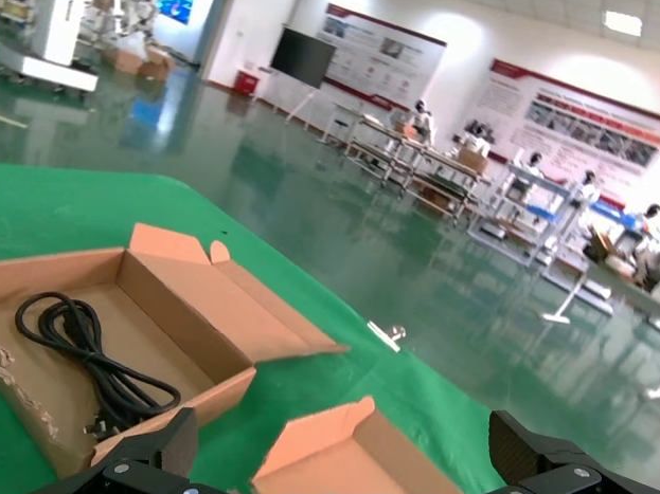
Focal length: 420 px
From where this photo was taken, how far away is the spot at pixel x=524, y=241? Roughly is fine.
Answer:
Roughly 179 inches.
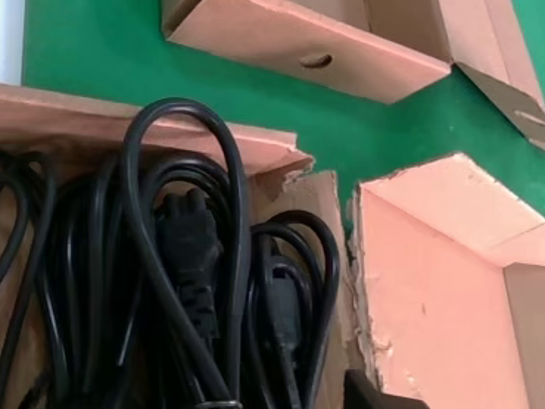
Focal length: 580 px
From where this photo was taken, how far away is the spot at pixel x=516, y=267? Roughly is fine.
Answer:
Roughly 16 inches.
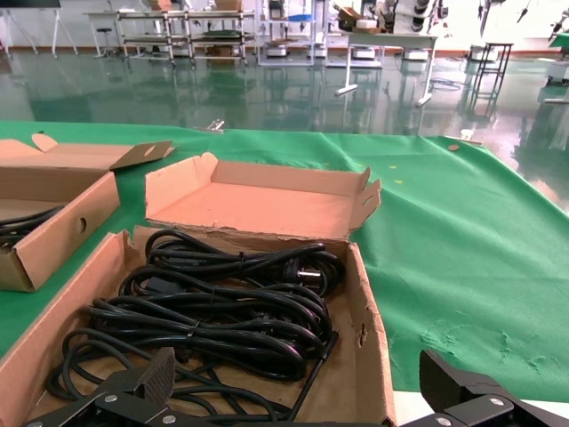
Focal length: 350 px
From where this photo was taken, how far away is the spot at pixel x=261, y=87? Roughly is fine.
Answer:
Roughly 141 inches.
